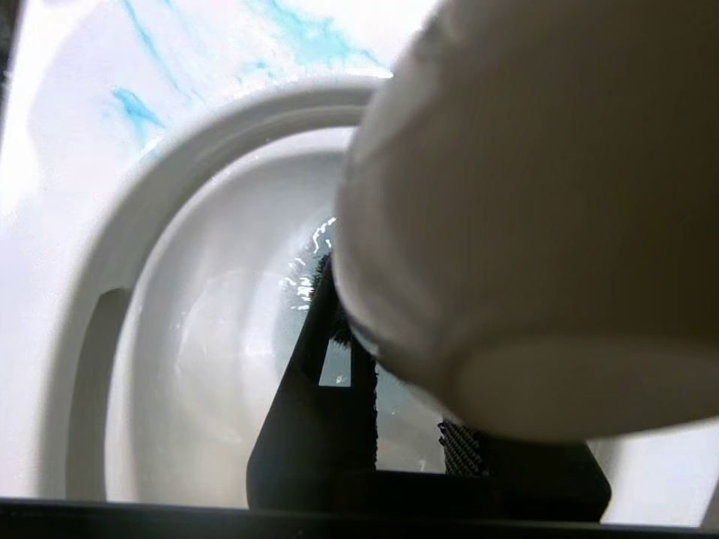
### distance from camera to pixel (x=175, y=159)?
237 mm

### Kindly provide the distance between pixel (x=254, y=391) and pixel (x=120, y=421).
90 mm

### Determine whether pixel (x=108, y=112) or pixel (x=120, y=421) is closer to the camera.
pixel (x=108, y=112)

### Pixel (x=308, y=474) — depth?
71 mm

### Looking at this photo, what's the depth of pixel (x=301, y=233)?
344 mm

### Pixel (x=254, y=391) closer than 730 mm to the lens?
yes

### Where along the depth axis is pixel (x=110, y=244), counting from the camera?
239 mm

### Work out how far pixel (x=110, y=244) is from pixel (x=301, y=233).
134 mm

